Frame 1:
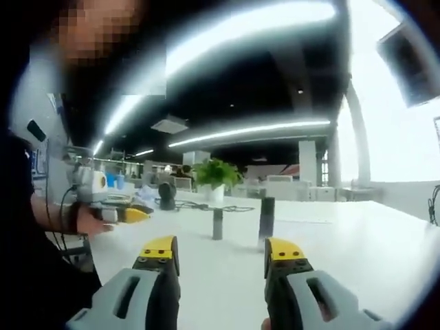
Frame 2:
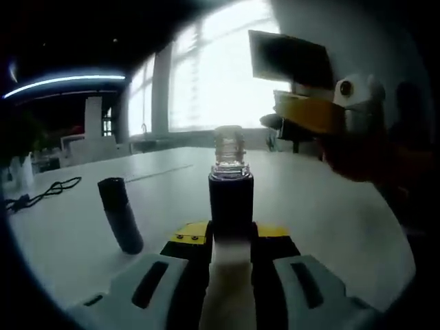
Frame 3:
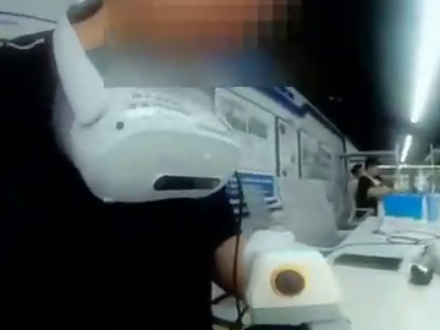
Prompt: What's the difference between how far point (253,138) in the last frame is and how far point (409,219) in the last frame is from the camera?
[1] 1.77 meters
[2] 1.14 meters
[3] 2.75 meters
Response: 1

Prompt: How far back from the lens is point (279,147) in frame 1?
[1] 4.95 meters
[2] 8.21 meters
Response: 1

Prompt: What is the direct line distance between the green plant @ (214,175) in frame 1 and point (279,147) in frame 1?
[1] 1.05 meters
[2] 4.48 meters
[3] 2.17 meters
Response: 2

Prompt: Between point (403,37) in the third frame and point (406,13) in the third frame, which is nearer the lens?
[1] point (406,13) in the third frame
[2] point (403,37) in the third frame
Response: 1

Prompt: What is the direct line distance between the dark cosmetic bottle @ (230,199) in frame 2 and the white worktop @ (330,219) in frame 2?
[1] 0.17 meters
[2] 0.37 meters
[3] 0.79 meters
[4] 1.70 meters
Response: 1

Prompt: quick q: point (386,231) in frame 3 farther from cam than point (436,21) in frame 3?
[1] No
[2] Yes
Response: 1

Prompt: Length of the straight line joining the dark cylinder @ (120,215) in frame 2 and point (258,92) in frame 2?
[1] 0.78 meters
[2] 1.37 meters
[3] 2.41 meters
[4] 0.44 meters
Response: 2

